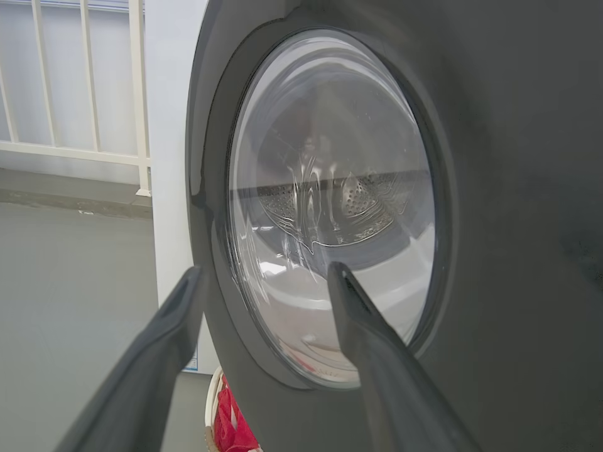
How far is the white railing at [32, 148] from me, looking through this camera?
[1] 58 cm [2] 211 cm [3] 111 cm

3

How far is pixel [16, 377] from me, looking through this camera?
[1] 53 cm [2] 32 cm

1

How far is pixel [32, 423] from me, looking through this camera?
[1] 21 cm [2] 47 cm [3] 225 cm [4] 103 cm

2

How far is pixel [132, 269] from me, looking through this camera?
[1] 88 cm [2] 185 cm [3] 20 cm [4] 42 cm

1

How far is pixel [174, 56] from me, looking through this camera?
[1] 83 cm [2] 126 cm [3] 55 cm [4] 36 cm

4

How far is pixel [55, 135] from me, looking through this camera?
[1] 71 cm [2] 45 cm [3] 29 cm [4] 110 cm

4

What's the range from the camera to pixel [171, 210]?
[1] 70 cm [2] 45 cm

2

